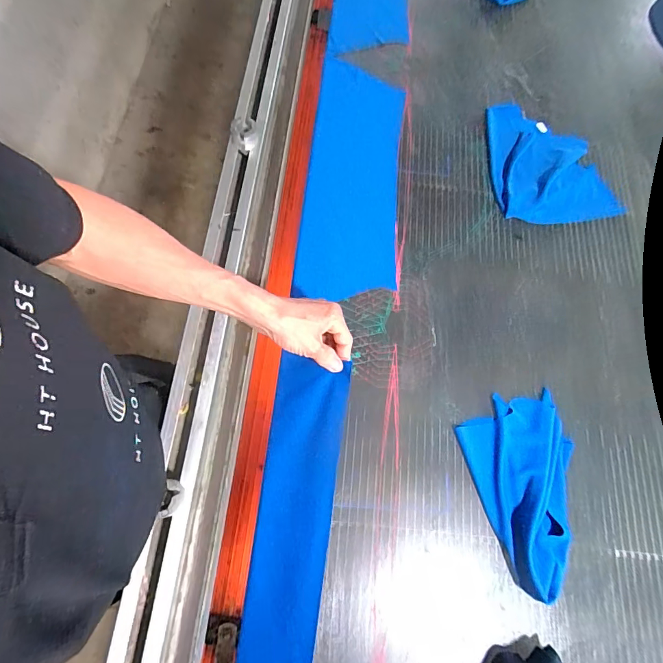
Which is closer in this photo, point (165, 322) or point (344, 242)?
point (344, 242)

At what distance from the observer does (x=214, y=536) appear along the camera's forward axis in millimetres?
457

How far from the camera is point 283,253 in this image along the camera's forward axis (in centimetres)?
91.0

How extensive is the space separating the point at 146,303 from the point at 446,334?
1071 mm

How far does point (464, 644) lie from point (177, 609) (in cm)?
31.5

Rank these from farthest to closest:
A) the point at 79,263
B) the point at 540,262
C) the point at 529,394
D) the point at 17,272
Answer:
the point at 540,262 → the point at 529,394 → the point at 79,263 → the point at 17,272

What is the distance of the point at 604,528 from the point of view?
476 millimetres

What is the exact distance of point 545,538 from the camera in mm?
457

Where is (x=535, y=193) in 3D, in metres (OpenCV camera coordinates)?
(0.311, -0.210, 0.604)

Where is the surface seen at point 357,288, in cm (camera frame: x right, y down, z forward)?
(3.7, -6.2, 57.1)

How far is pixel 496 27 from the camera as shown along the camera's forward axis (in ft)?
2.328

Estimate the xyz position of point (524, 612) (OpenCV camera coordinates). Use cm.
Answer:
(21.9, 31.8, 44.9)

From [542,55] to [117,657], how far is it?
1053 mm

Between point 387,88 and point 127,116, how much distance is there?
49.01 inches

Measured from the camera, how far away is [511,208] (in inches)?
23.54

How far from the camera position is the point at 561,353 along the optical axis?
54.1cm

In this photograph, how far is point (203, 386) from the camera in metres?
0.481

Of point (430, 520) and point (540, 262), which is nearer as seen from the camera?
point (430, 520)

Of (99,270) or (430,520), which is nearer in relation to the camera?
(99,270)

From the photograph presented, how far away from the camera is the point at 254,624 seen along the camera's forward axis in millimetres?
432

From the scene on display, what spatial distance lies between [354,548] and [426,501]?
10.1cm

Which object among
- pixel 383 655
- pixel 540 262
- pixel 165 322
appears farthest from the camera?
pixel 165 322

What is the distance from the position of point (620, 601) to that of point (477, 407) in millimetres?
260
